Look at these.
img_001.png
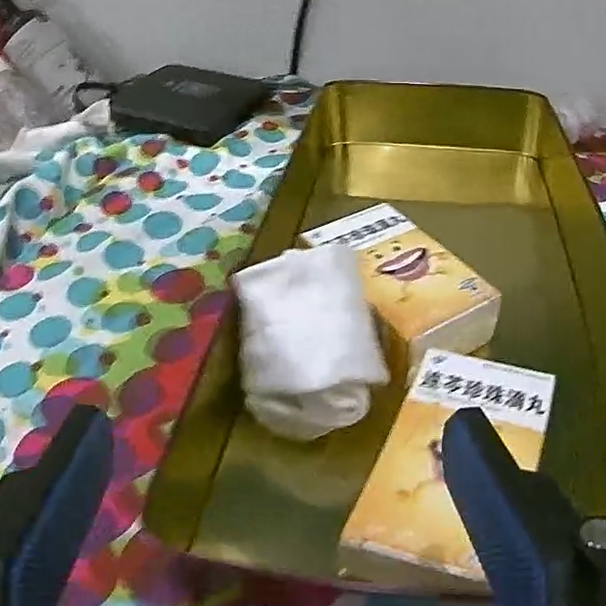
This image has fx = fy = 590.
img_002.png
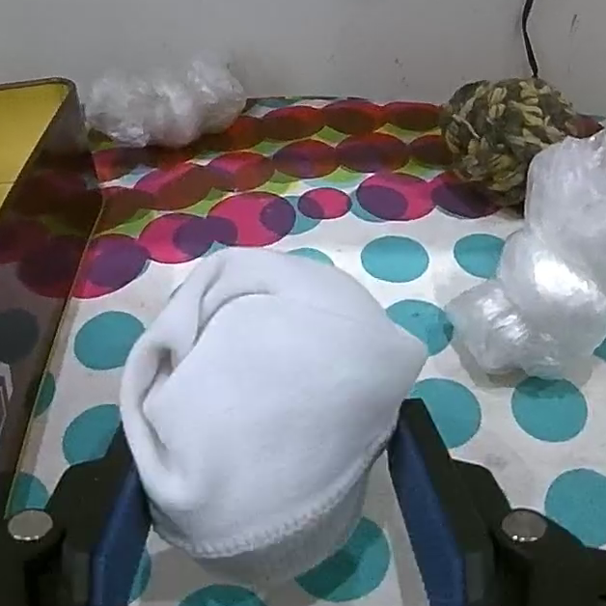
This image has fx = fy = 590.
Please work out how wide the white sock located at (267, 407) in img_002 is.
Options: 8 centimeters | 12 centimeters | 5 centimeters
5 centimeters

